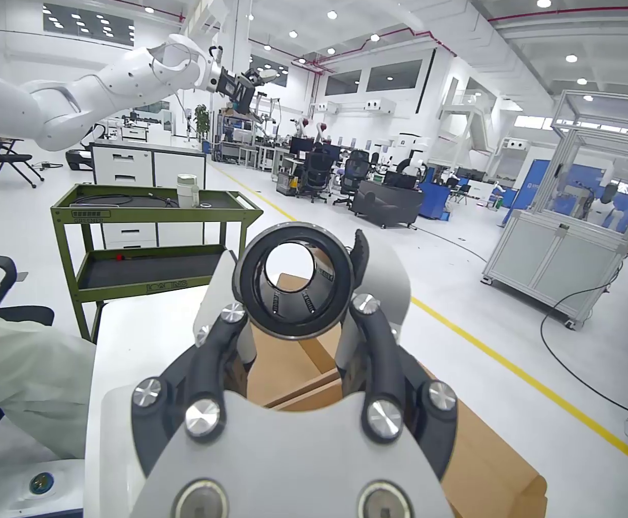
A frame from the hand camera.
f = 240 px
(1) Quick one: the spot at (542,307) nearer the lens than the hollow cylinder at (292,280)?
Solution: No.
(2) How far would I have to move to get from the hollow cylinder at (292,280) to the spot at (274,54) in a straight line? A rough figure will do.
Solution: Around 8.0 m.
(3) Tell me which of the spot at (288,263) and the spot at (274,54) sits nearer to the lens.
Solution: Closer: the spot at (288,263)
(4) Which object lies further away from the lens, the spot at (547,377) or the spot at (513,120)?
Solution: The spot at (513,120) is further.
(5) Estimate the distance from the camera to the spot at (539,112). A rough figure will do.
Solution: It's 5.9 m away.
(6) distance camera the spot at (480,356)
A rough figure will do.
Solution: I'd estimate 1.6 m.
